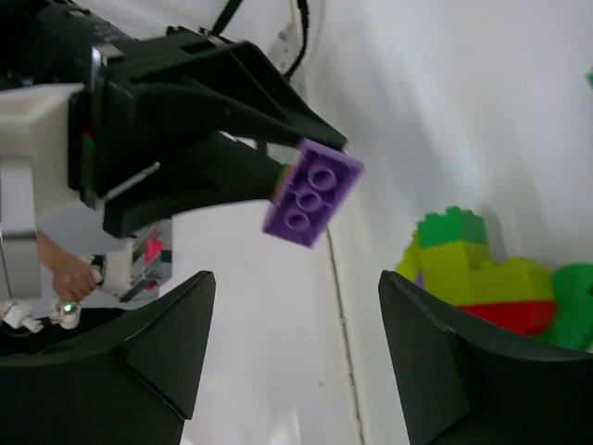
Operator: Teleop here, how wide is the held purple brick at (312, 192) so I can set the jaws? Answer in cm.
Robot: Close to 3.3 cm.
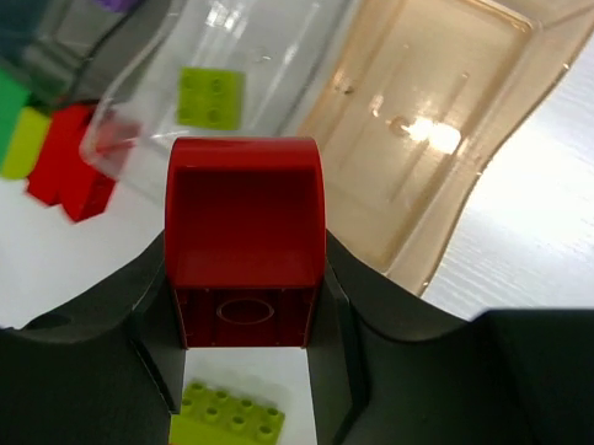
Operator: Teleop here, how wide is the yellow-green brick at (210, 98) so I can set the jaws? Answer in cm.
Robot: Close to 3.4 cm.
